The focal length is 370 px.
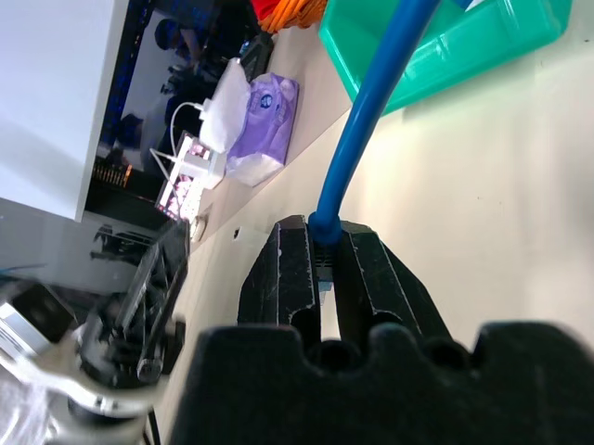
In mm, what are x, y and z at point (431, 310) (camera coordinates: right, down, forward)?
(27, 18, 72)

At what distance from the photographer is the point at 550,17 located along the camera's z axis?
0.143m

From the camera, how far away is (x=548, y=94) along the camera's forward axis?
0.158 meters

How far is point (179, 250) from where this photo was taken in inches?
8.95

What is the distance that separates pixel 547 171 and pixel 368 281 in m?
0.119

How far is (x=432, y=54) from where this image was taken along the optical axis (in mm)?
176

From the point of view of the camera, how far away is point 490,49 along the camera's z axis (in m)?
0.159

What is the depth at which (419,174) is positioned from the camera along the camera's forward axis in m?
0.215

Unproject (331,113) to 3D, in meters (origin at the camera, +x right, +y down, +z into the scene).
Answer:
(0.037, -0.099, 0.344)

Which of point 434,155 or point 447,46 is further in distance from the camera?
point 434,155

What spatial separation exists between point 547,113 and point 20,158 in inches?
47.63

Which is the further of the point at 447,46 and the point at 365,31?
the point at 365,31

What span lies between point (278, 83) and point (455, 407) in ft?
1.410

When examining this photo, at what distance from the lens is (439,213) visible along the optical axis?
0.633ft

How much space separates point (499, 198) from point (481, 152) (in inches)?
1.12

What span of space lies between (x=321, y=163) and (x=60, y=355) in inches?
9.45

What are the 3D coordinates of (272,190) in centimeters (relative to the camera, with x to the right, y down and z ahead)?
(-2.2, -3.3, 41.4)

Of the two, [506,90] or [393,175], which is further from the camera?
[393,175]

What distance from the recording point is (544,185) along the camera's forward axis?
14.8 cm

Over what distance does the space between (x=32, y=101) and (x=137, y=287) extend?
0.870 meters

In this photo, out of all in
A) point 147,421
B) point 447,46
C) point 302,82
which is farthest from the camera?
point 302,82

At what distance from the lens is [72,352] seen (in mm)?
226

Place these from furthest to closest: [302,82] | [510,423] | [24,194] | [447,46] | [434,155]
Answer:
1. [24,194]
2. [302,82]
3. [434,155]
4. [447,46]
5. [510,423]
